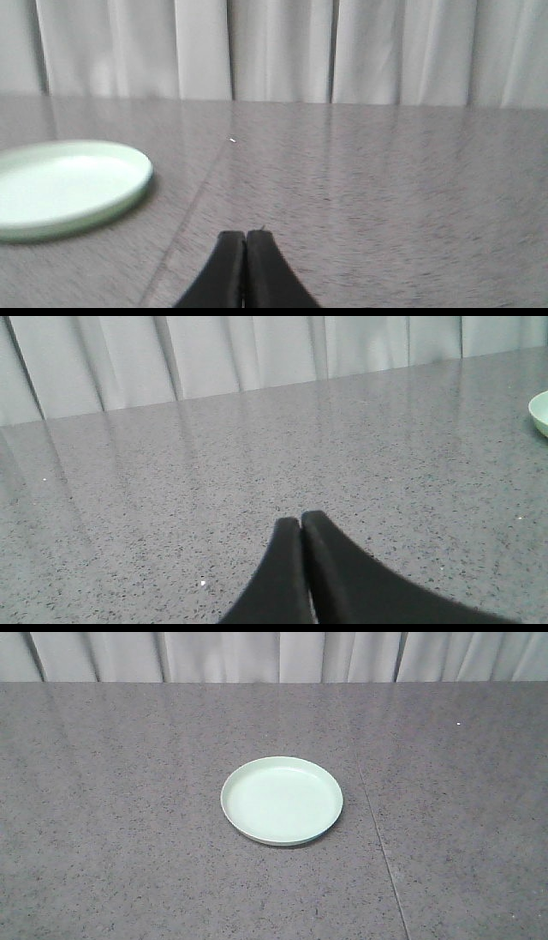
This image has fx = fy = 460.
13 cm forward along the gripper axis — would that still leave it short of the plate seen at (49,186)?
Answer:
Yes.
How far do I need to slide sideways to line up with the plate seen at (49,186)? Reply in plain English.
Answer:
Compared with the fingertips, the plate seen at (49,186) sits off to the side by 17.9 cm left.
